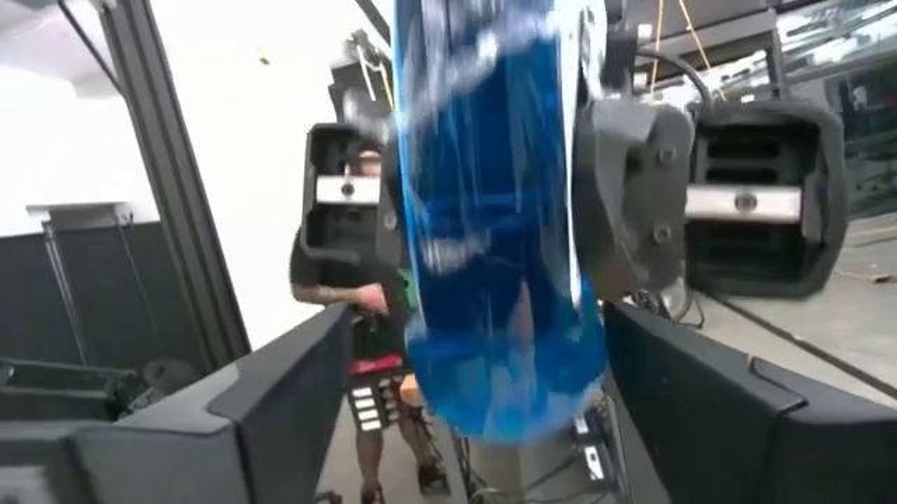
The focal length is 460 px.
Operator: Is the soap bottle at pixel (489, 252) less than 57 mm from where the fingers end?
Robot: yes
